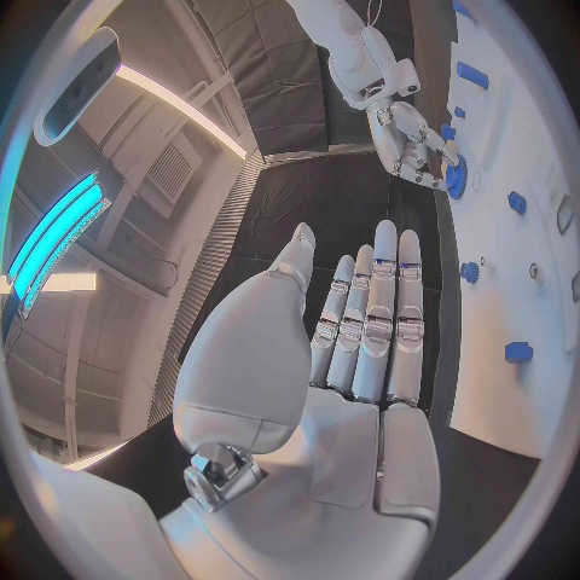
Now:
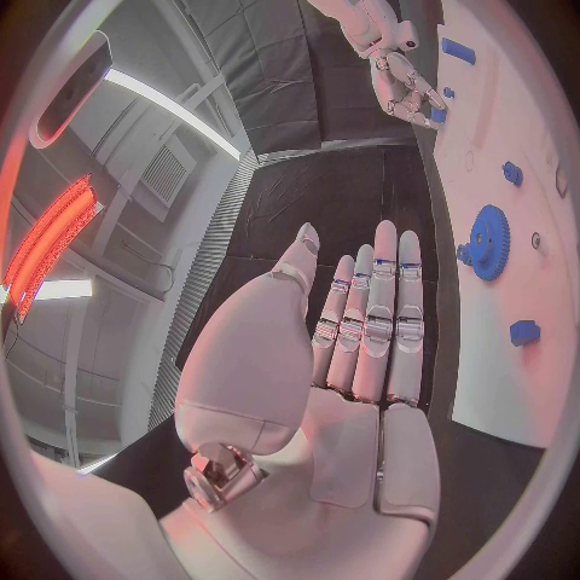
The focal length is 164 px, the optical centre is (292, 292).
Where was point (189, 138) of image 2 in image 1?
[195, 135]
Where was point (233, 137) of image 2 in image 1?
[240, 136]
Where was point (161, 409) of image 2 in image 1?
[162, 404]
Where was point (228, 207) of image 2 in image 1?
[234, 206]
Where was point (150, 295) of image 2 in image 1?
[153, 290]
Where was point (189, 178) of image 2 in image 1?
[194, 175]
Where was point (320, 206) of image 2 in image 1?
[326, 209]
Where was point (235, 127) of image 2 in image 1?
[241, 126]
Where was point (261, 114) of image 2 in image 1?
[269, 115]
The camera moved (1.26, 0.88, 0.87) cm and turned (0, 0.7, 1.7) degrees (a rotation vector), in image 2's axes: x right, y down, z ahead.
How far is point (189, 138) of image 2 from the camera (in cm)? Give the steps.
Match in image 1: (195, 135)
Lens distortion: too large to triangulate
Depth ~ 156.7 cm
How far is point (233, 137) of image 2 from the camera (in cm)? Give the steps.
Match in image 1: (240, 136)
Lens distortion: too large to triangulate
Depth ~ 202.8 cm
